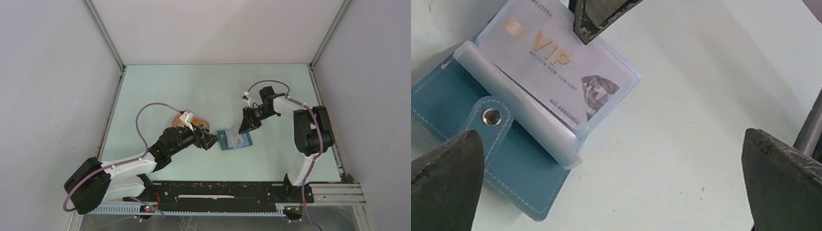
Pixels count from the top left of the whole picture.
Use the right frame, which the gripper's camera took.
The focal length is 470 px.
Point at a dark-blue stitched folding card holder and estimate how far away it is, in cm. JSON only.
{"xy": [514, 160], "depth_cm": 26.6}
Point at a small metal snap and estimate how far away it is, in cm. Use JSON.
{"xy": [493, 113], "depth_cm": 24.9}
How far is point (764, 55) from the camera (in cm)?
52.8
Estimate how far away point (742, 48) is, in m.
0.508
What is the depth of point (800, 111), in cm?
51.8
